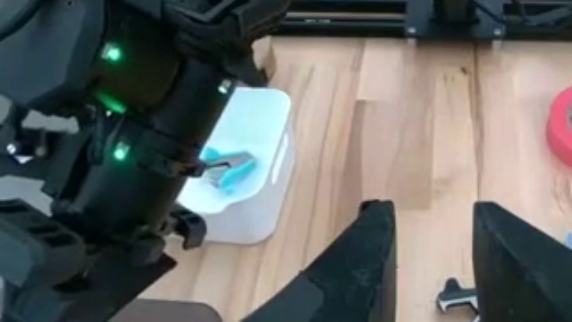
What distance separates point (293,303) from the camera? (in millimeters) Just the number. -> 69
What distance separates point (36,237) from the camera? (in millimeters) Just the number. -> 285
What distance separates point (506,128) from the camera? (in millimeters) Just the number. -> 606
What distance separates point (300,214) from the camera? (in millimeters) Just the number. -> 583
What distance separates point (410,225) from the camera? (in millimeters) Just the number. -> 551
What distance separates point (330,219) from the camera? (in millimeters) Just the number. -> 571
